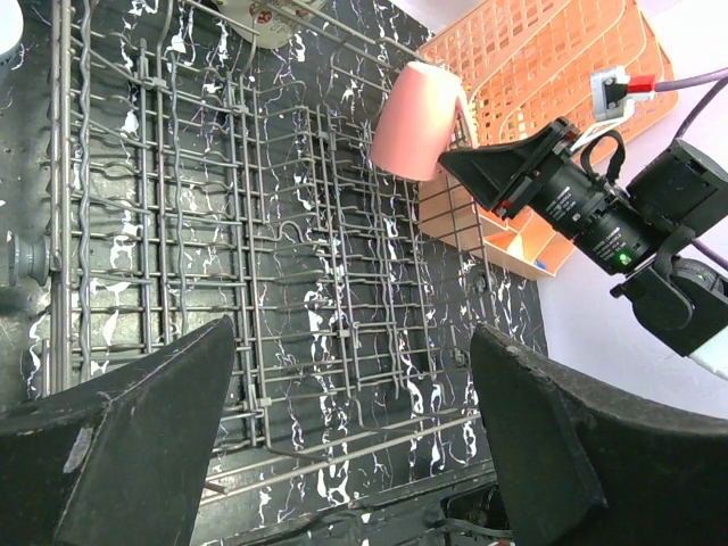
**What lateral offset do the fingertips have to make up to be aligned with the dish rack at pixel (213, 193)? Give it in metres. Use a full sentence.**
The off-center distance of the dish rack at pixel (213, 193) from the gripper centerline is 0.13m left.

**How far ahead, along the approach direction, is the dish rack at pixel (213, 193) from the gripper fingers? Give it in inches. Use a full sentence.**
The forward distance from the fingertips along the approach axis to the dish rack at pixel (213, 193) is 10in.

